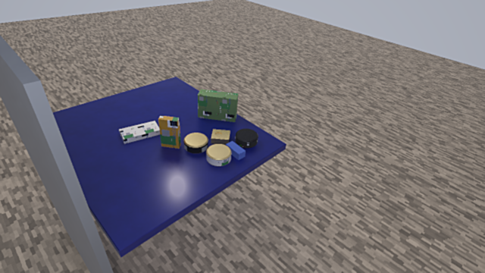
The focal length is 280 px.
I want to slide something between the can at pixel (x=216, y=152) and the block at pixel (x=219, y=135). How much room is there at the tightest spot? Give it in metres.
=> 0.038
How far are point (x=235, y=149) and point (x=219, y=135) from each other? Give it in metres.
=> 0.105
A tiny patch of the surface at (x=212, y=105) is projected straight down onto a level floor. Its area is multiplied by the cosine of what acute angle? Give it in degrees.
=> 90
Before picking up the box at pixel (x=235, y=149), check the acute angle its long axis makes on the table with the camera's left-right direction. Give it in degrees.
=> 47
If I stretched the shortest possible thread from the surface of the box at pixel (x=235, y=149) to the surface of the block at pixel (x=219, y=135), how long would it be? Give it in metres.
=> 0.015
